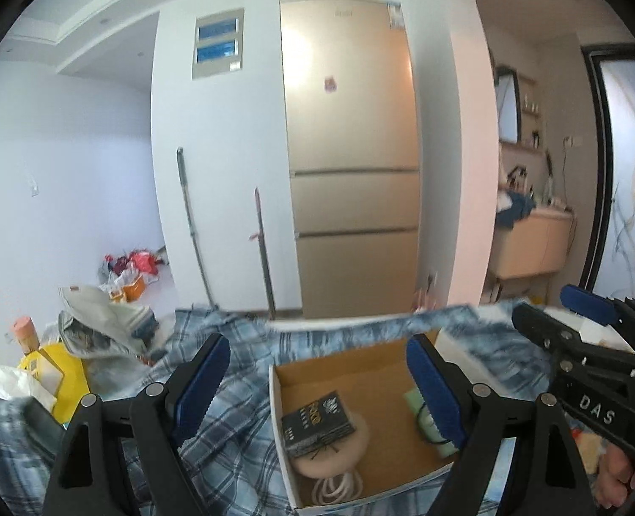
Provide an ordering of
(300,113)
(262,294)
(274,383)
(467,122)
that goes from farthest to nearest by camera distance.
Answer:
(262,294) > (467,122) > (300,113) > (274,383)

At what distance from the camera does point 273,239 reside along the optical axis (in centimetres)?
157.9

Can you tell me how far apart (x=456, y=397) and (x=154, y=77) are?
1.989 m

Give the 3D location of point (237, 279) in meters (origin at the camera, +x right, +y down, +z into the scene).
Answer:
(-0.530, 0.143, 1.668)

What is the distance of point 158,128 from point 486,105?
6.135 feet

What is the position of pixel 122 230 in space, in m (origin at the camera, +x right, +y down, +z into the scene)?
(-2.291, -0.344, 2.420)

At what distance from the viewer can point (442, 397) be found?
72 mm

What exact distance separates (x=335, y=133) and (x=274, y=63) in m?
0.794

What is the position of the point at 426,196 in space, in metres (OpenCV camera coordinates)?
(0.661, -0.377, 1.453)

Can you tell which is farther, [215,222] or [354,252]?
[215,222]

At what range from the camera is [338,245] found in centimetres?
105.2

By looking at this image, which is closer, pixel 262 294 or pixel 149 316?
pixel 149 316

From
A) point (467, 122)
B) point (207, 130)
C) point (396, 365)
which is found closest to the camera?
point (396, 365)

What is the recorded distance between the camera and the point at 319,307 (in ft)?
3.800

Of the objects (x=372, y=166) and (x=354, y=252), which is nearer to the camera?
(x=372, y=166)

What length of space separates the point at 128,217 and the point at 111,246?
453 mm

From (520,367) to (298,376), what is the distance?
0.319 metres

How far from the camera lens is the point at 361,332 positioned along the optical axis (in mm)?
404

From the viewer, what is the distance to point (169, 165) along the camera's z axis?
137.7 centimetres

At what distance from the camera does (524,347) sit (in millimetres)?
282

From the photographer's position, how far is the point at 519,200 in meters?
1.043

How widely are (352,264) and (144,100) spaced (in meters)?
3.563

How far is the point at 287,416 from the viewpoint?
218 millimetres
